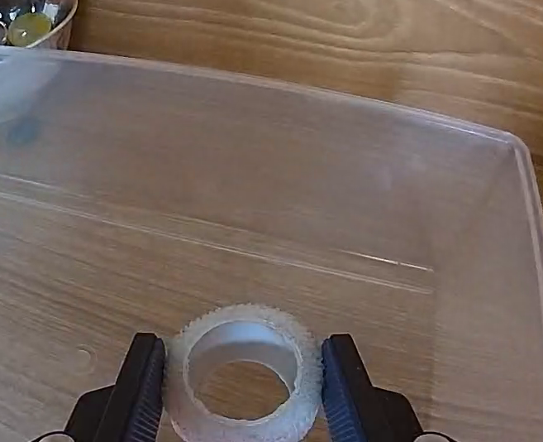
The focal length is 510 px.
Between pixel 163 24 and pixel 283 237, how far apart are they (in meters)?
0.146

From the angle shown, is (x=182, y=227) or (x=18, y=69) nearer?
(x=18, y=69)

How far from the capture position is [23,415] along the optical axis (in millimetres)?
154

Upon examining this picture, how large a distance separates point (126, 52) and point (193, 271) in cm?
15.9

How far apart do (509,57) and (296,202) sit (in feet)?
0.466

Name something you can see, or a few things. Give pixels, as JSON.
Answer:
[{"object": "clear plastic bin", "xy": [538, 189]}]

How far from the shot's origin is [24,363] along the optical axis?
0.546 ft

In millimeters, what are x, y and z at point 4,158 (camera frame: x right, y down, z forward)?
(-126, -30, 218)

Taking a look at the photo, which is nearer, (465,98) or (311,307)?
(311,307)

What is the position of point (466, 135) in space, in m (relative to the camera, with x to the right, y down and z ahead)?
(0.064, -0.028, 0.158)

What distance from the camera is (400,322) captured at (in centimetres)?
19.1

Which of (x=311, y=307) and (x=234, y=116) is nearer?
(x=234, y=116)

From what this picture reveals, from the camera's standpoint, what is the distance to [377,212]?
19.0 centimetres

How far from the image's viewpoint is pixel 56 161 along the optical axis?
0.685 ft

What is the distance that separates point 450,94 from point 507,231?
0.134 meters

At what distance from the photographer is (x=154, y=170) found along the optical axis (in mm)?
198

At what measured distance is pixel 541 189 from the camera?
253 millimetres

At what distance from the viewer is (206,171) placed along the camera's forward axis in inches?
7.61
